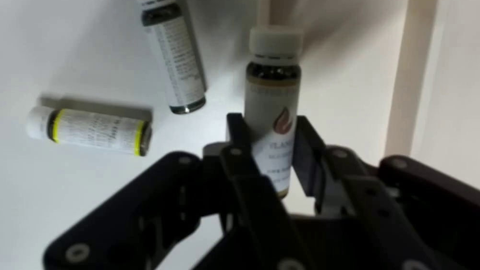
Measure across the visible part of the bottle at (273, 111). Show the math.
True size: about 2.3 cm
Edges: (244, 109), (296, 113)
Apparent size = sqrt((296 - 244)^2 + (113 - 109)^2) = 52 px
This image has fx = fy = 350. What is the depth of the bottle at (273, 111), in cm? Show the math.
Depth = focal length * true size / apparent size = 350 * 2.3 / 52 = 15.5 cm
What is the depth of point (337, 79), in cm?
22.0
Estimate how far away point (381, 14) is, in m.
0.204
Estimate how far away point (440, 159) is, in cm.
23.2
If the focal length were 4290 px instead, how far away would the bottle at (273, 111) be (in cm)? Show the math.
Depth = focal length * true size / apparent size = 4290 * 2.3 / 52 = 189.8 cm
